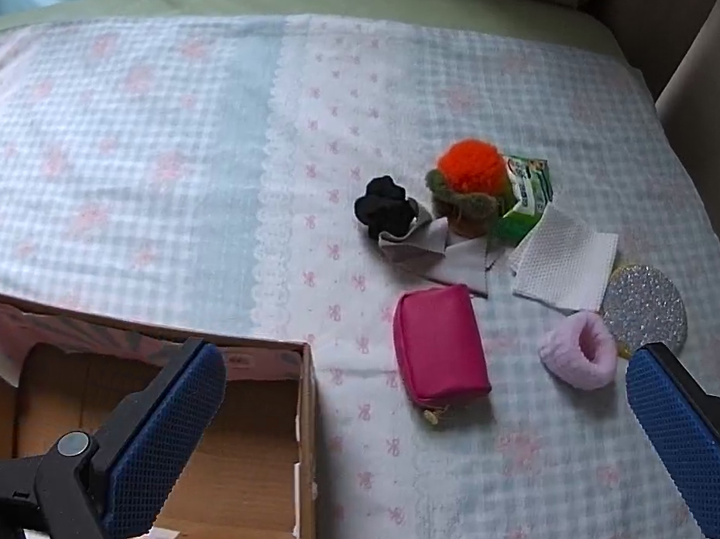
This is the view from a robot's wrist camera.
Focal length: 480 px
Prompt: Supposing the image were spun a quarter turn four times, would the glittery disc lie to the right or left of the orange pompom?
Response: right

Prompt: For a viewer looking at a mirror reflection of this photo, which item sits on the right-hand side, the orange pompom or the glittery disc?
Response: the orange pompom

